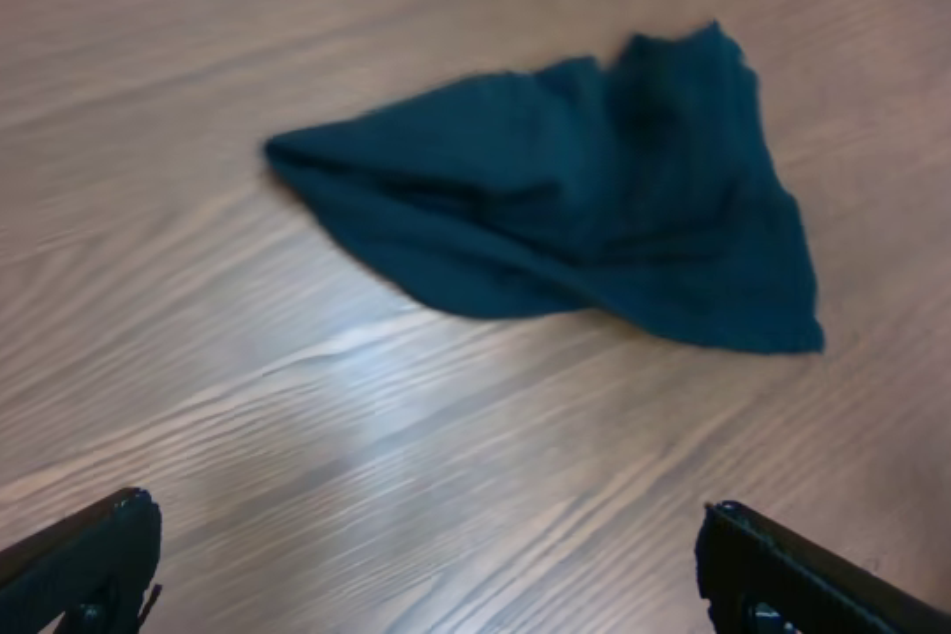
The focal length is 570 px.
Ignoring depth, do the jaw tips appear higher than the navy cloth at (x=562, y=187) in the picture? no
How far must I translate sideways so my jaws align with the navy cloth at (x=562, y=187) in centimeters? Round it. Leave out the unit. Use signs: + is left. -9
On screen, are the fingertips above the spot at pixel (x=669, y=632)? yes
